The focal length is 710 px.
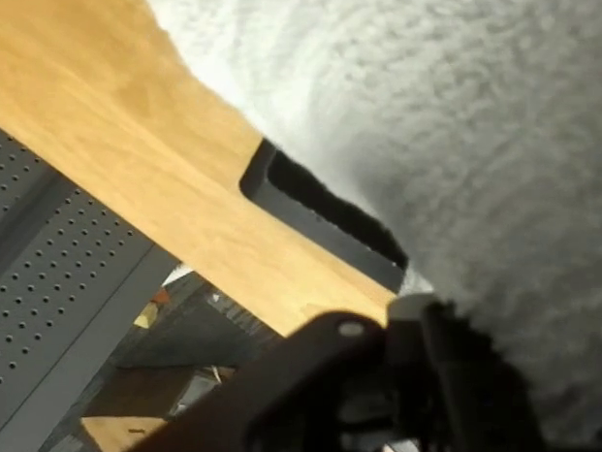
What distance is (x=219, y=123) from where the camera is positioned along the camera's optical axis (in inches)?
14.60

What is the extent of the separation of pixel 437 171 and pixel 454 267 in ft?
0.053

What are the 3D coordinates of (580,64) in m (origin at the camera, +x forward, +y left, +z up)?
(0.102, -0.042, 0.024)

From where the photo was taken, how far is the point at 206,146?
38.3 centimetres

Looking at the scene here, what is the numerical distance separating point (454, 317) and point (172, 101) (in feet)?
0.930

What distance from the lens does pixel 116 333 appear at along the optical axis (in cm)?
105.6

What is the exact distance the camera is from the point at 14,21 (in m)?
0.380

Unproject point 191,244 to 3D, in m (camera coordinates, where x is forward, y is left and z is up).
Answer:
(0.432, 0.065, -0.011)

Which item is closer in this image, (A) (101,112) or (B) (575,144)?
(B) (575,144)

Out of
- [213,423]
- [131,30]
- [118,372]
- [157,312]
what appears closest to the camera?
[213,423]

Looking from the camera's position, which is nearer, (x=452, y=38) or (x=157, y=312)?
(x=452, y=38)

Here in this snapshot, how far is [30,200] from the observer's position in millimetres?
916

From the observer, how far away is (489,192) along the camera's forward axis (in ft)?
0.358

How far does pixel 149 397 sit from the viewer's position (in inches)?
78.95

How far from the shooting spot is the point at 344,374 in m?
0.113

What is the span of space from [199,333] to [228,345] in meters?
0.086

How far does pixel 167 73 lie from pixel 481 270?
0.935 ft

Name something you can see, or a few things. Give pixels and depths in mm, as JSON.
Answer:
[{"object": "towel", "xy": [509, 85], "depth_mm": 108}]
